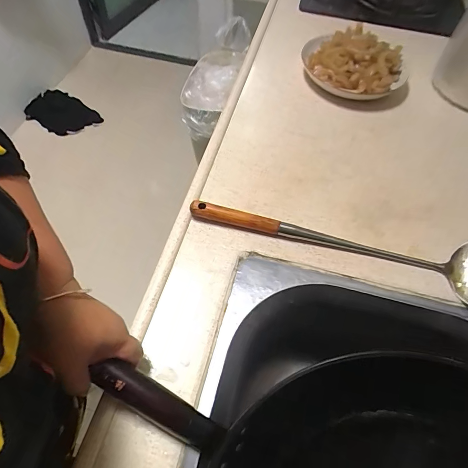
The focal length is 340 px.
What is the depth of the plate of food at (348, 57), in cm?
66.4
